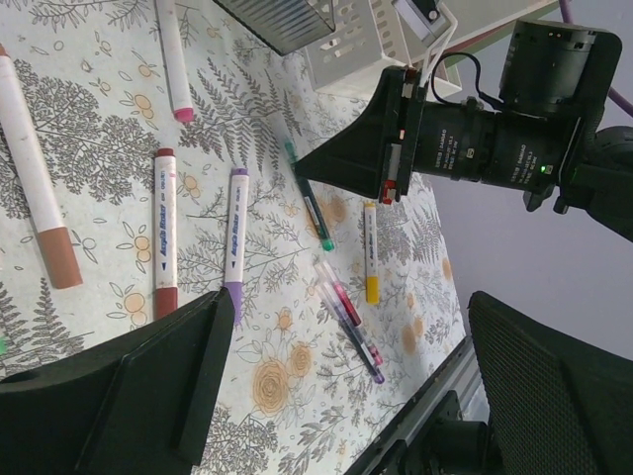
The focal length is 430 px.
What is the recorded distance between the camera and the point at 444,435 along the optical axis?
1.667ft

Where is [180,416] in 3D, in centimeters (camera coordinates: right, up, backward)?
(-3.3, -4.4, -10.8)

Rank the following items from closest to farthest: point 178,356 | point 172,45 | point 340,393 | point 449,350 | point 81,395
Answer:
1. point 81,395
2. point 178,356
3. point 172,45
4. point 340,393
5. point 449,350

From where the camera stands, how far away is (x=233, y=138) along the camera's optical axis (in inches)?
14.04

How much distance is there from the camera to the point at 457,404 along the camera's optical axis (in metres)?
0.607

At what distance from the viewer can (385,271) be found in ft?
1.734

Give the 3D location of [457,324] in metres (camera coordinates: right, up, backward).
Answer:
(0.241, -0.148, -0.705)

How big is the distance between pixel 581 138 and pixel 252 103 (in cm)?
26.7

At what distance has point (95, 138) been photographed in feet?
0.858

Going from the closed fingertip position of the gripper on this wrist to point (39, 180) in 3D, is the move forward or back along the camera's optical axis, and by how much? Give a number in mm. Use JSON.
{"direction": "forward", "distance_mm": 74}

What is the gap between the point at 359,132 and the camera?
1.116ft

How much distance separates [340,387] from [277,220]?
17.1cm

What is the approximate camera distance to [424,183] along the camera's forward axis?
716mm

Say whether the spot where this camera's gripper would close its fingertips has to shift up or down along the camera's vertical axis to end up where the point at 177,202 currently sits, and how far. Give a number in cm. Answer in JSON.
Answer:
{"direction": "up", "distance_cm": 4.4}

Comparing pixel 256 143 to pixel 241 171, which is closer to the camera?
pixel 241 171

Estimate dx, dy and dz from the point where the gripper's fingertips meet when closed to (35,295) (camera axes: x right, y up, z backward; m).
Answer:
(-0.148, -0.008, -0.070)

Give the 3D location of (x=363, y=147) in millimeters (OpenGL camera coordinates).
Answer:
(39, 73, -345)

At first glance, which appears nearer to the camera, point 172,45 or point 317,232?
point 172,45

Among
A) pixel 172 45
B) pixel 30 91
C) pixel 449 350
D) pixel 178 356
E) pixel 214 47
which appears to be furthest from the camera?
pixel 449 350

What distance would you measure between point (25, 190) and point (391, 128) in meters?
0.231

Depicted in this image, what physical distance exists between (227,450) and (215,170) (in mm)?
200

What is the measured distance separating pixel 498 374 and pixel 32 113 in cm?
25.6

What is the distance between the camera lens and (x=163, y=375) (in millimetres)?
99

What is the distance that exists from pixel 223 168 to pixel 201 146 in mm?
23

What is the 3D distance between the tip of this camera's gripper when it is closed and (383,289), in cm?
37.6

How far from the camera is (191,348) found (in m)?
0.115

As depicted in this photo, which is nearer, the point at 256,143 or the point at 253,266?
the point at 253,266
